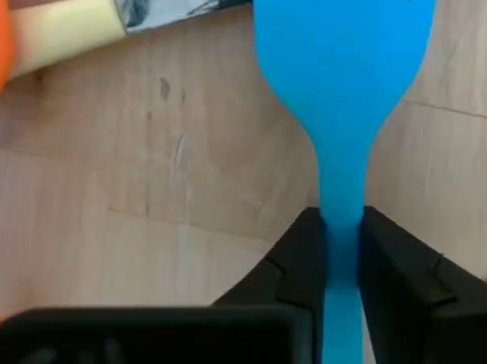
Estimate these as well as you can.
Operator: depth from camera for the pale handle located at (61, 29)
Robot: 88 mm.
